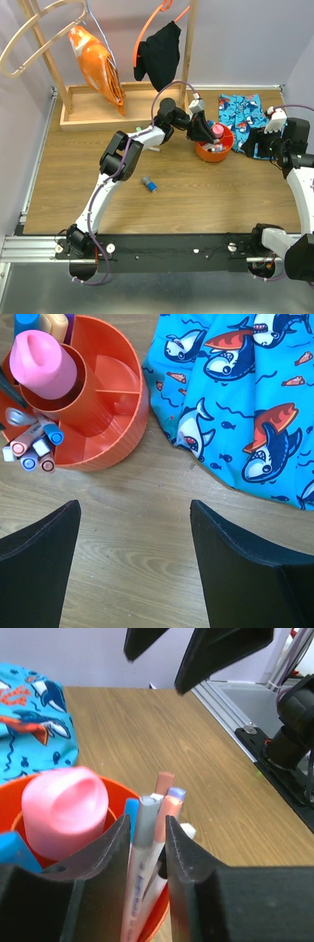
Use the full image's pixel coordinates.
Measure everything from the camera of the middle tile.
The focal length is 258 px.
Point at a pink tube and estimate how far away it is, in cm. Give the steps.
Position in the image: (41, 356)
Endpoints: (27, 388), (58, 341)
Size in pixels = √((58 − 27)² + (388 − 341)²) = 56 px
Physical size ≈ 4.0 cm
Distance = focal length × physical size / size in pixels = 258 × 4.0 / 56 = 18.4 cm
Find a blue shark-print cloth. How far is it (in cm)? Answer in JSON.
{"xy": [260, 392], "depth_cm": 25.7}
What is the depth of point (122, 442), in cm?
24.2
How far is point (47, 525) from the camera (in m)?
0.103
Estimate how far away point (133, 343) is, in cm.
33.8
